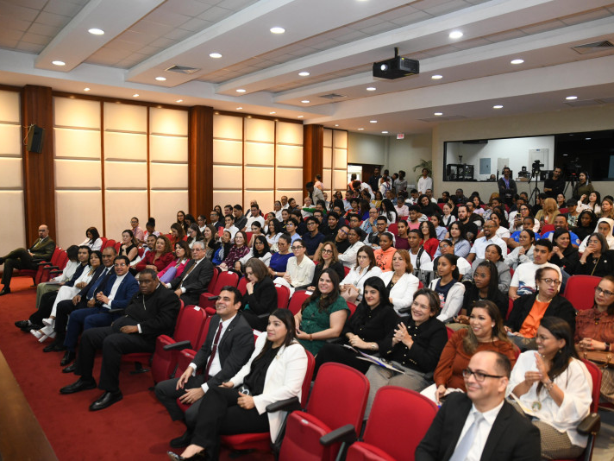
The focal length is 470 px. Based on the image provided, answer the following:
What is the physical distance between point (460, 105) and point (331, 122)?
4004mm

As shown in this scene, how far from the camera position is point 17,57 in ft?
26.3

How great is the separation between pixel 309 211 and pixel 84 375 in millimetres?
7071

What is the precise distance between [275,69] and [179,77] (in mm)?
1803

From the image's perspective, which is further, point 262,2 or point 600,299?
point 262,2

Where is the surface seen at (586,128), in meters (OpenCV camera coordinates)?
(5.95, -2.17, 9.93)

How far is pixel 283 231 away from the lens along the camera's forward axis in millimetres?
8489

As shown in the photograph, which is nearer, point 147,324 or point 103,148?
point 147,324

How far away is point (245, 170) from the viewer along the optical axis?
484 inches

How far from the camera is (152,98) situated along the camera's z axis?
33.9ft

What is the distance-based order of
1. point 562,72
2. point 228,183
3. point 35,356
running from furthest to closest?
1. point 228,183
2. point 562,72
3. point 35,356

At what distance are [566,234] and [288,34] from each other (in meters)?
4.20

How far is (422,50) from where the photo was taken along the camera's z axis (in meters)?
7.05

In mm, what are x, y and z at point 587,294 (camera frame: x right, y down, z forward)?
(2571, 588, 4281)

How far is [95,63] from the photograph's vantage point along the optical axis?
8.72m

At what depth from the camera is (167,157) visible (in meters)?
11.1

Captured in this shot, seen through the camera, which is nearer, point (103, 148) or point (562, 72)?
point (562, 72)

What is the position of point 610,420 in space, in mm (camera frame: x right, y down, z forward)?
(2211, 1383, 3398)

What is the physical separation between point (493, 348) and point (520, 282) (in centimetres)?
197

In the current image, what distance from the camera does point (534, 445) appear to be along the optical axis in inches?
76.7

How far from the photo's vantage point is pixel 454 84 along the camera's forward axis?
375 inches

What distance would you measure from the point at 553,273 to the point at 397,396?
1.91 m

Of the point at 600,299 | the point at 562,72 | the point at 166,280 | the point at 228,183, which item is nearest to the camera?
the point at 600,299
